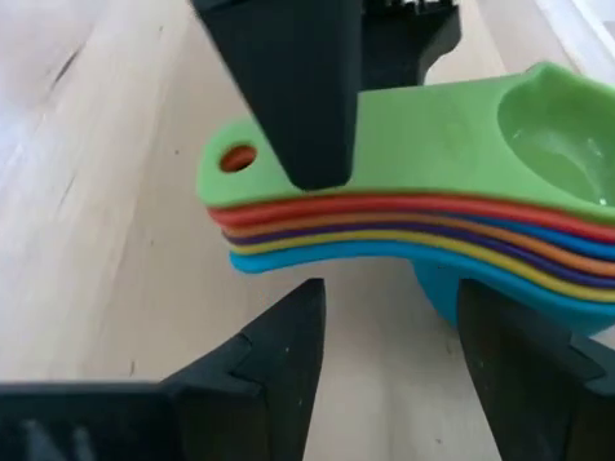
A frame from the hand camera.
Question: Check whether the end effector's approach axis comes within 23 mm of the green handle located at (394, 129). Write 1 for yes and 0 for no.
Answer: 0

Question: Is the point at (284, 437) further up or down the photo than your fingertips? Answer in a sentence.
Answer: In the photo, the point at (284, 437) appears further down.

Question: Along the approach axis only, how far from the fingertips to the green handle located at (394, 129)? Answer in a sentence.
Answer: The gripper's remaining advance to be level with the green handle located at (394, 129) is 9 mm.

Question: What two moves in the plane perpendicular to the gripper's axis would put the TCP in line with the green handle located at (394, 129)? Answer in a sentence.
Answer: To line the gripper up with the green handle located at (394, 129) in its own frame, it should move 1 mm left and 43 mm up.

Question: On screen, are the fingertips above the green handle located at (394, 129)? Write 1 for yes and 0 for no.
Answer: 0.

